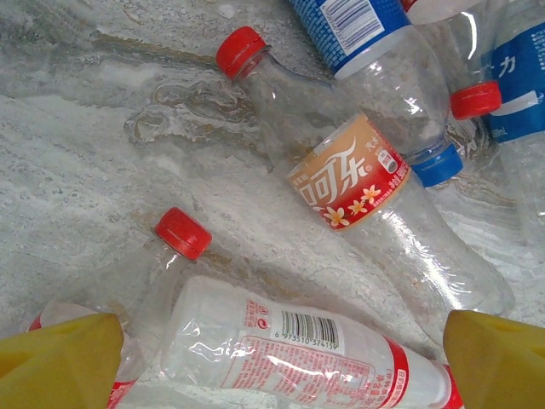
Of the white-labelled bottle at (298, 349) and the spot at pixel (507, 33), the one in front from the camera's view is the white-labelled bottle at (298, 349).
